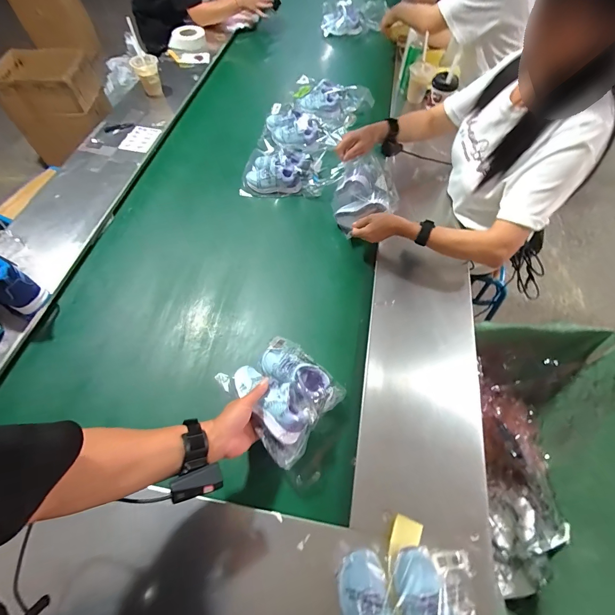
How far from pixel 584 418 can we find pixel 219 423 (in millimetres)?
1057

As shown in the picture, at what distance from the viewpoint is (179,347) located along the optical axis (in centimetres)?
75.2

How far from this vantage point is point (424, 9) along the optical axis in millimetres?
1165

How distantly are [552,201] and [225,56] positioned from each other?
1.614 metres

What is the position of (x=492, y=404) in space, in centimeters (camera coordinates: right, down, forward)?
(63.8, 33.5, 110.1)

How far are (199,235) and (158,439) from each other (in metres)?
0.658

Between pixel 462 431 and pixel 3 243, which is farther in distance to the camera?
pixel 3 243

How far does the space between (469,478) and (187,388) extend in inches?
23.93

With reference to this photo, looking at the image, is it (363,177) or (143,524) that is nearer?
(143,524)

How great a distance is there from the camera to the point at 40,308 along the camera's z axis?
777 mm

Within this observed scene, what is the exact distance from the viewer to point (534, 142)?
0.677 meters

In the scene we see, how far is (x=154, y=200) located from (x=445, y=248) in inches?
34.54

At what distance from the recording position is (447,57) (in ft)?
4.433

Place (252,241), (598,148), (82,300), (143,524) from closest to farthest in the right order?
(143,524) → (598,148) → (82,300) → (252,241)

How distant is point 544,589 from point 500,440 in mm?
393

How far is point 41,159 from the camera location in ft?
6.643

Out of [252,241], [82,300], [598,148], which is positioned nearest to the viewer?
[598,148]

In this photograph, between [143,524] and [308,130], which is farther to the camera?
[308,130]

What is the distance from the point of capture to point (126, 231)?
935 millimetres

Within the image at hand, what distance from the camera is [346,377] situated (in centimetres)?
73.6

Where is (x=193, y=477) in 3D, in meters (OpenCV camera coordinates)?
(-0.165, 0.244, 0.460)

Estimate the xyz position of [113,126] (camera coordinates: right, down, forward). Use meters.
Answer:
(-0.699, -0.655, 1.152)

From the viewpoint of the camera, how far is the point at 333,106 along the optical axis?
123.5 cm
